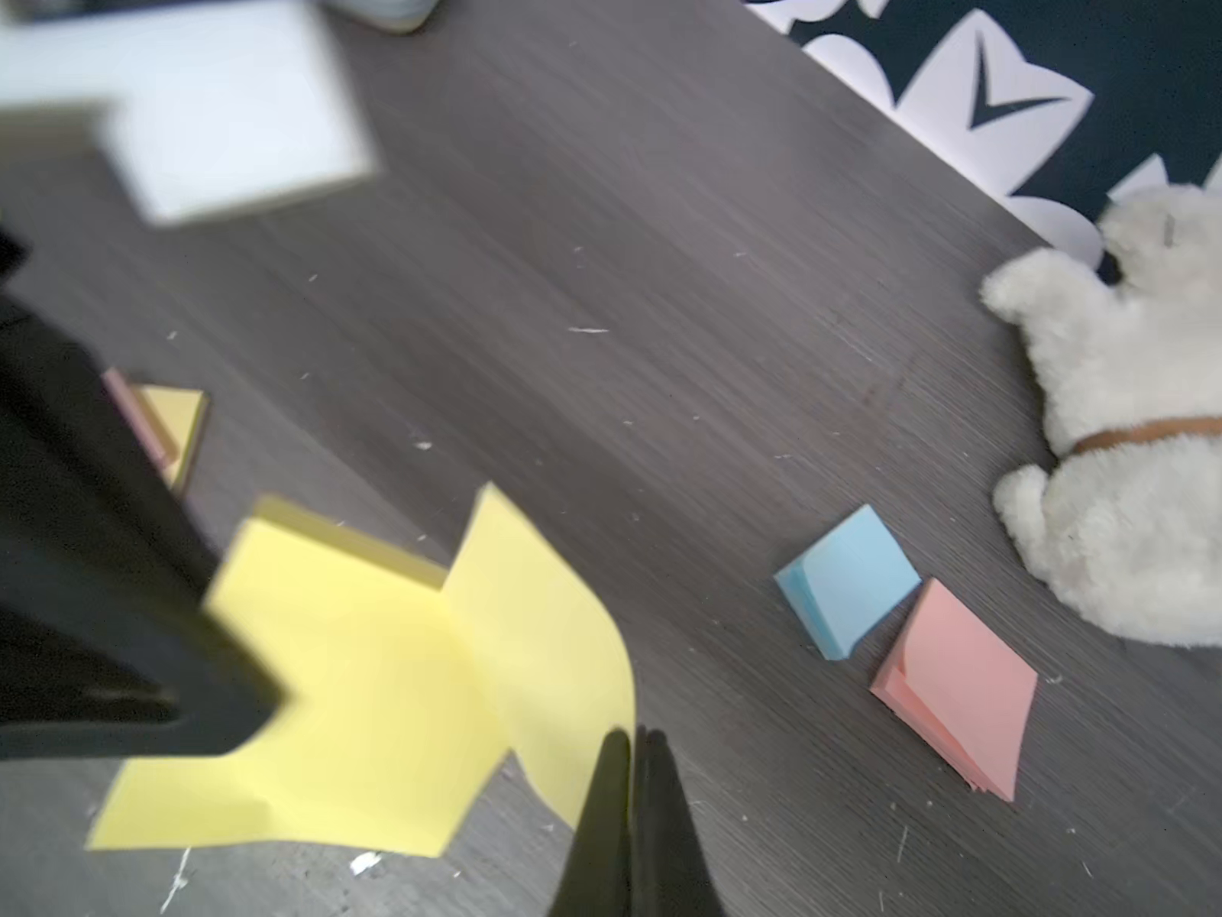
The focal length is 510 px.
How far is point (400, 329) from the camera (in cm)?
29.4
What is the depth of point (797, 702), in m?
0.271
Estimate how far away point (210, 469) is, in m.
0.254
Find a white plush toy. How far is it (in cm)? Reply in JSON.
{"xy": [1175, 529], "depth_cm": 25.2}
